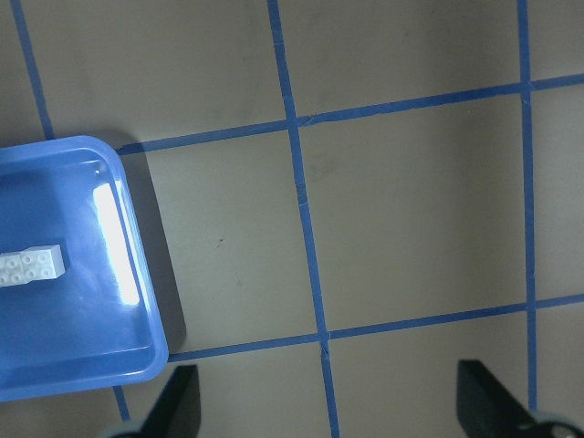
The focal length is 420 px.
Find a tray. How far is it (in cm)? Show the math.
Pixel: (151, 338)
Edges: (50, 140), (86, 390)
Apparent size = sqrt((86 - 50)^2 + (390 - 140)^2) = 253 px
True size ≈ 27.0 cm
Depth = focal length * true size / apparent size = 420 * 27.0 / 253 = 44.8 cm
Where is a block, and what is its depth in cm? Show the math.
Pixel: (33, 264)
Edges: (27, 249), (33, 281)
Apparent size = sqrt((33 - 27)^2 + (281 - 249)^2) = 33 px
True size ≈ 3.4 cm
Depth = focal length * true size / apparent size = 420 * 3.4 / 33 = 43.3 cm
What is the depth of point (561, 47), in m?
0.420
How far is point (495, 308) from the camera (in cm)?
48.4
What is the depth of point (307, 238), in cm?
46.1
